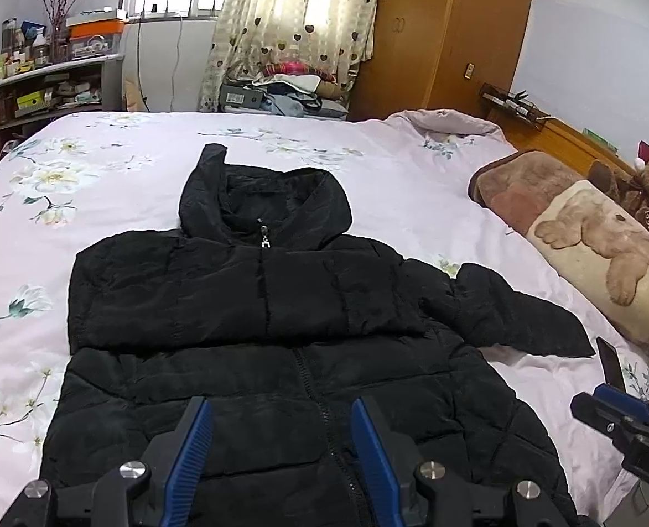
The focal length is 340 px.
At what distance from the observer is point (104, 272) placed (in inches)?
12.12

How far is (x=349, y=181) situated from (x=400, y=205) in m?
0.139

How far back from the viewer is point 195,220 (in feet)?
1.461

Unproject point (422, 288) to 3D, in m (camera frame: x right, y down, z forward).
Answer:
(0.136, 0.032, 0.453)

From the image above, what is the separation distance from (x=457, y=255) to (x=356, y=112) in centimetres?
167.3

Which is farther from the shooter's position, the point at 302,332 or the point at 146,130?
the point at 146,130

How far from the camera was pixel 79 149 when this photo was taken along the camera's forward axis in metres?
0.650

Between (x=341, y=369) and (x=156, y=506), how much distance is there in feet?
0.891

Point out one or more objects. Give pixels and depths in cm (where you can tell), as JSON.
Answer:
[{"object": "wooden wardrobe", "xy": [446, 19]}, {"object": "cluttered shelf", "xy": [47, 96], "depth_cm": 113.2}, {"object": "heart-patterned curtain", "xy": [302, 8]}, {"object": "brown bear-print pillow", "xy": [601, 245]}, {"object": "black jacket", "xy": [285, 378], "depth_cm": 29.4}]

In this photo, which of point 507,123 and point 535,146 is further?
point 507,123

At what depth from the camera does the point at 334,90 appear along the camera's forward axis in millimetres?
1808

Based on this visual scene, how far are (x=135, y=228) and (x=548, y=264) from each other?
2.915 feet

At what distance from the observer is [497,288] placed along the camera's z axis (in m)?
0.484

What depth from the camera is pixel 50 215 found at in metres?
0.423

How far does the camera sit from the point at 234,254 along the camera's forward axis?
15.31 inches

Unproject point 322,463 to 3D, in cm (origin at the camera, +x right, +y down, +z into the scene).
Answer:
(0.2, 15.1, 22.7)

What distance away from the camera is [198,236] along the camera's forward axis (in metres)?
0.431

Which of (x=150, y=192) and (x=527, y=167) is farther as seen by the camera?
(x=527, y=167)
